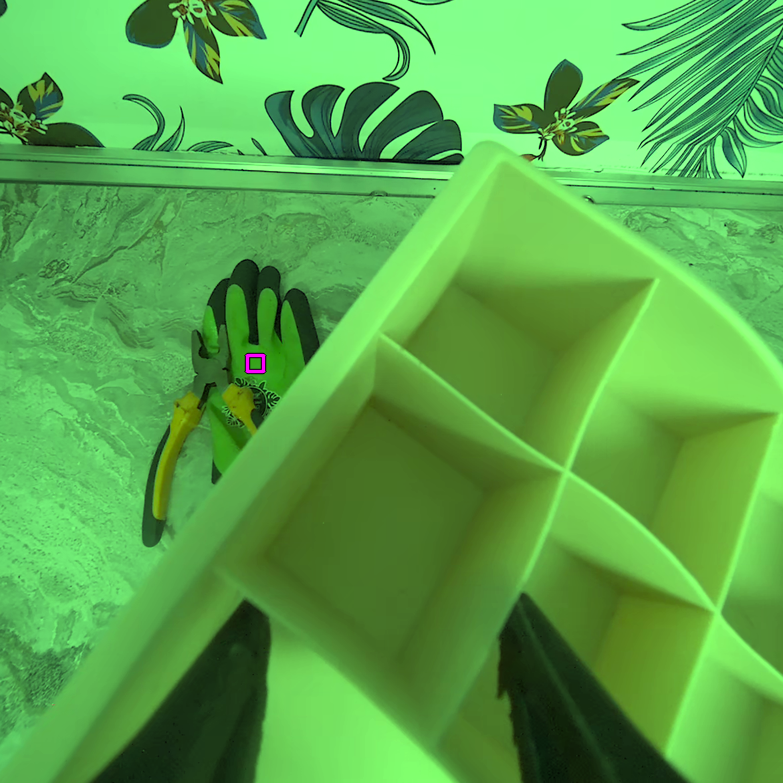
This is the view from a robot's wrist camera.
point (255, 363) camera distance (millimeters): 368
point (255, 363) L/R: left
